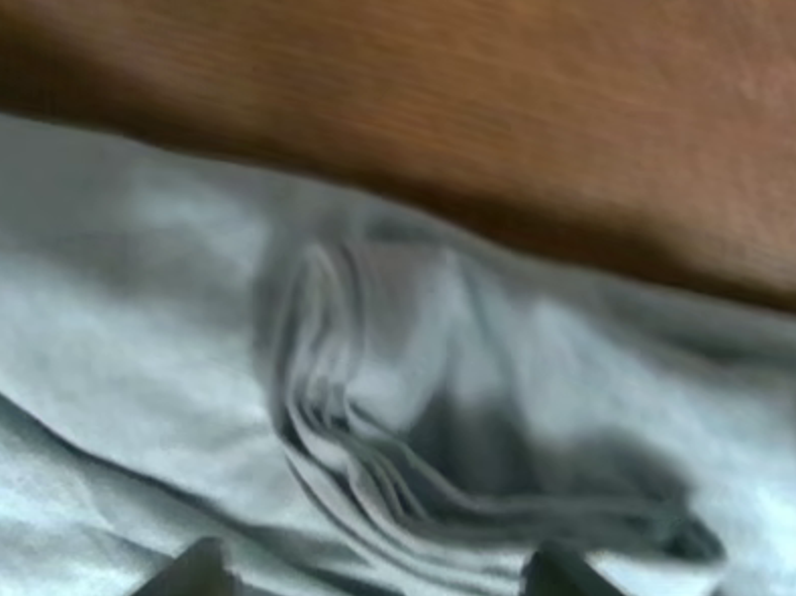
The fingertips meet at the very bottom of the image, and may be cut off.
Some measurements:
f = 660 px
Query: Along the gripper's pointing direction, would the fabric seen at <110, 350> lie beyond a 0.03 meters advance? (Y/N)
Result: Y.
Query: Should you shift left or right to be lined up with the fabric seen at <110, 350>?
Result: Left, as far as I can tell.
